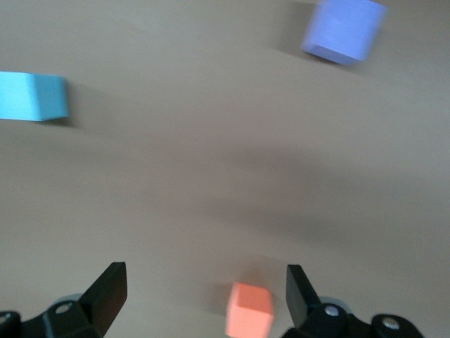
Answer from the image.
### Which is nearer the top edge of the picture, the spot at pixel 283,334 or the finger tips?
The finger tips.

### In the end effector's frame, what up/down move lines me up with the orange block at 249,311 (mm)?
198 millimetres down.

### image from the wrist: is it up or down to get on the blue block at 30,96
Up.

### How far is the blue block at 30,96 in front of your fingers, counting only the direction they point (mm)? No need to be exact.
200 millimetres.

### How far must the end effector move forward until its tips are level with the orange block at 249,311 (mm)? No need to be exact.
250 millimetres.

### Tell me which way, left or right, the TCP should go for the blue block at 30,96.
Left.

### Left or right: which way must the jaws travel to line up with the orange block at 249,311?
Right.

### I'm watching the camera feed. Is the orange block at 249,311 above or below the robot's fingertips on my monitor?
Below.

